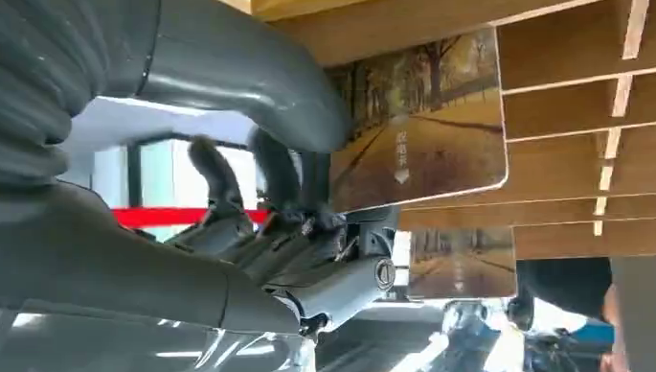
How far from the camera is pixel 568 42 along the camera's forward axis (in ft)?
0.375

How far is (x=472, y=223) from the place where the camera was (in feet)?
0.709

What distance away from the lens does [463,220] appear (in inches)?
8.60

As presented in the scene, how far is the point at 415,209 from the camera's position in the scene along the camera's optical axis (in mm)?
228

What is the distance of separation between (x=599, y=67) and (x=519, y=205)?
10.7 cm

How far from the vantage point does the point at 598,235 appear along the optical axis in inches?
8.21

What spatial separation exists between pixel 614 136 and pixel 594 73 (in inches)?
2.06

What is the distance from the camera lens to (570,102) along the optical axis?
0.449 feet

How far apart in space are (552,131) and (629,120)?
2.4 cm

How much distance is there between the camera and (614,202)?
0.614ft

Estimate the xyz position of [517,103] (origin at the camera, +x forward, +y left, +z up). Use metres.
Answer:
(0.144, -0.068, 0.030)

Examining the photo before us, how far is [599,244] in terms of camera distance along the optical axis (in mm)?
211

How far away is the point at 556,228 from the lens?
0.723ft

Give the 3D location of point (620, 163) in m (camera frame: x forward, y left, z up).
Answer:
(0.168, -0.125, 0.010)

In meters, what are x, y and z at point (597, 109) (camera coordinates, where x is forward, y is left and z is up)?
(0.133, -0.091, 0.026)
